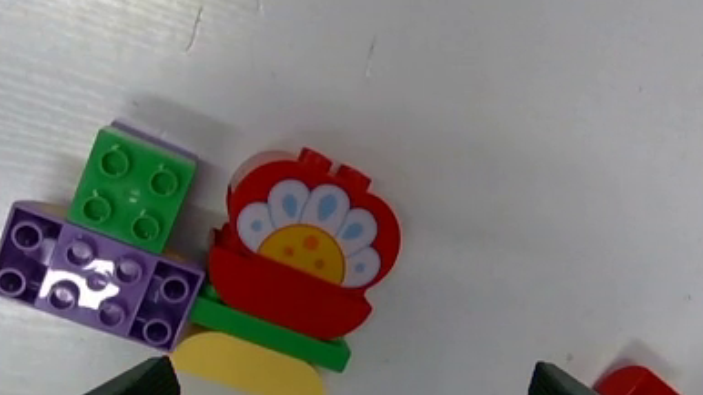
Input: so is the purple brick at (82, 277) more than 30 centimetres from the fingertips in a straight line or what? Format: JSON
Output: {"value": false}
Input: Does steering the gripper right carry it toward the green brick at (132, 192)? Format: JSON
Output: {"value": false}
Input: Tell me if the green brick at (132, 192) is up or down from the purple brick at (82, 277) in this photo. Format: JSON
Output: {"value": "up"}
Input: Advancing 15 centimetres: do the gripper fingertips pass the green brick at (132, 192)? Format: JSON
Output: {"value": true}
